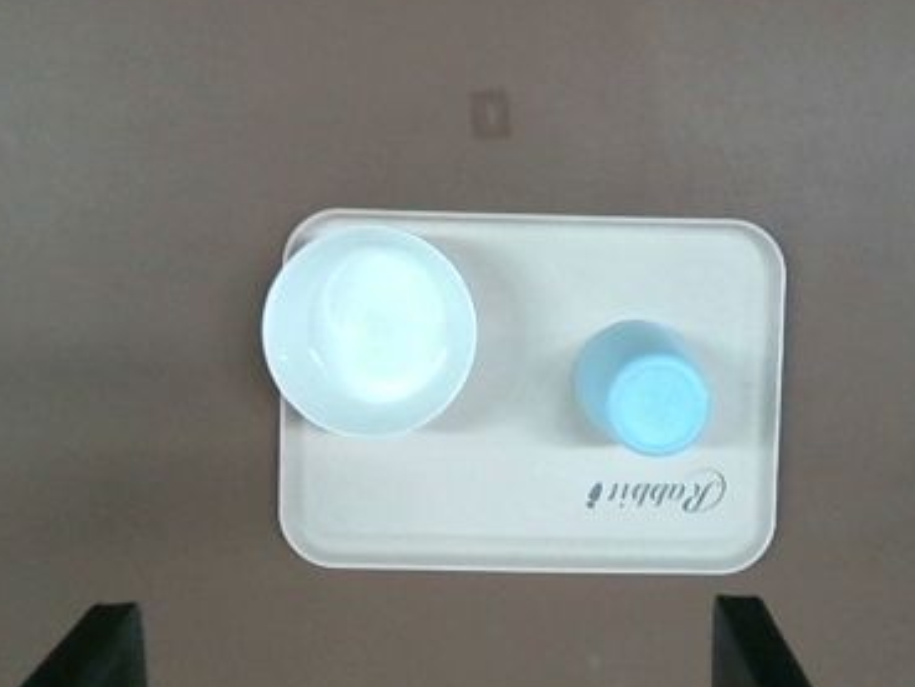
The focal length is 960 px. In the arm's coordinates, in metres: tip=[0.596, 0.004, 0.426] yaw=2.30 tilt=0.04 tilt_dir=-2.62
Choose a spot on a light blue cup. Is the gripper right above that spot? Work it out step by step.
Light blue cup: at (643, 393)
Spot straight below the gripper: (471, 333)
Offset right in the image ≈ 0.092 m
Offset up in the image ≈ -0.030 m
Image right, in the arm's axes = (cos(yaw), sin(yaw)) = (cos(2.30), sin(2.30)) = (-0.666, 0.746)
Image up, in the arm's axes = (-sin(yaw), cos(yaw)) = (-0.746, -0.666)
Move = offset right * image right + offset up * image up = 0.092 * (-0.666, 0.746) + (-0.030) * (-0.746, -0.666) = (-0.039, 0.089) m
New position = tip + move = (0.596, 0.004) + (-0.039, 0.089) = (0.557, 0.093) m
Distance to move = sqrt((-0.039)^2 + 0.089^2) = 0.097 m
Lined up (within 0.02 m)? 0.097 >= 0.02, so no
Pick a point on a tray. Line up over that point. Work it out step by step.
Tray: at (504, 484)
Spot straight below the gripper: (471, 333)
Offset right in the image ≈ 0.018 m
Offset up in the image ≈ -0.100 m
Image right, in the arm's axes = (cos(yaw), sin(yaw)) = (cos(2.30), sin(2.30)) = (-0.666, 0.746)
Image up, in the arm's axes = (-sin(yaw), cos(yaw)) = (-0.746, -0.666)
Move = offset right * image right + offset up * image up = 0.018 * (-0.666, 0.746) + (-0.100) * (-0.746, -0.666) = (0.063, 0.080) m
New position = tip + move = (0.596, 0.004) + (0.063, 0.080) = (0.659, 0.084) m
Distance to move = sqrt(0.063^2 + 0.080^2) = 0.102 m
Already lined up (within 0.02 m)? 0.102 >= 0.02, so no
